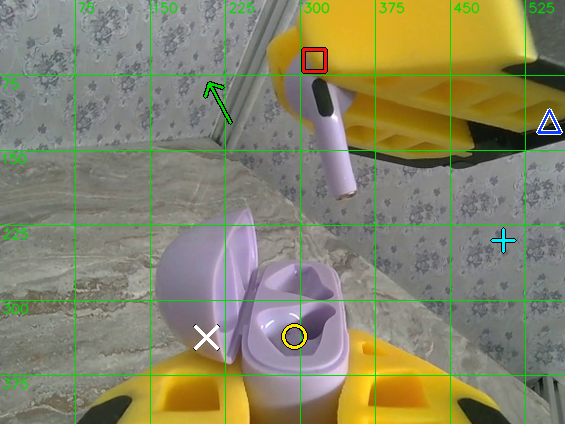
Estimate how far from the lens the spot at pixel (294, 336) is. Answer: 8 centimetres
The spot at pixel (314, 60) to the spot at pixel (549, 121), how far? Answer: 6 centimetres
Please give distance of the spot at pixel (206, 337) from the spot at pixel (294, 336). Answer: 2 centimetres
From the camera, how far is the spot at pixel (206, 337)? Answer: 6 centimetres
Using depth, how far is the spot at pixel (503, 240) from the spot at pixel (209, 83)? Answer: 57 centimetres
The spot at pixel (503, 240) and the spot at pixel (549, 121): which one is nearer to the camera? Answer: the spot at pixel (549, 121)
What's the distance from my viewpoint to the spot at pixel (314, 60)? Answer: 7 centimetres
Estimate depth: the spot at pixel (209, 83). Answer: 71 centimetres
